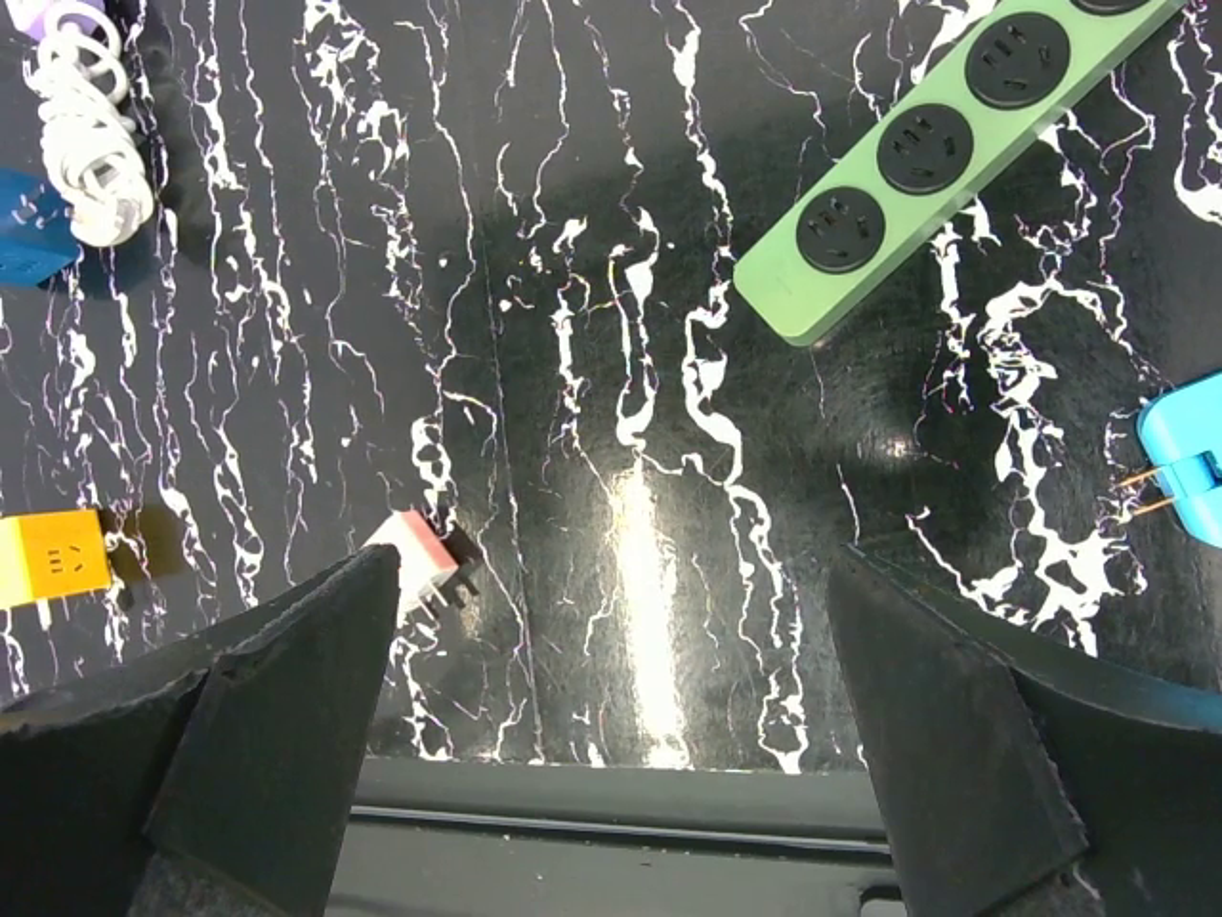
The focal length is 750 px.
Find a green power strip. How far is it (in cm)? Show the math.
Position in the image: (1033, 56)
Edge pixels: (910, 91), (990, 178)
Size in pixels = sqrt((990 - 910)^2 + (178 - 91)^2) = 118 px
Physical size ≈ 4.9 cm
Distance = focal length * physical size / size in pixels = 750 * 4.9 / 118 = 31.1 cm
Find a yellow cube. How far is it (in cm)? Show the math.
Position in the image: (52, 553)
Edge pixels: (48, 514), (56, 596)
Size in pixels = sqrt((56 - 48)^2 + (596 - 514)^2) = 82 px
Physical size ≈ 5.7 cm
Distance = focal length * physical size / size in pixels = 750 * 5.7 / 82 = 52.1 cm
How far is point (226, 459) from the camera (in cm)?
49.7
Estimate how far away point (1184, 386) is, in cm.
29.4
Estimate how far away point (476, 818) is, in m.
0.44
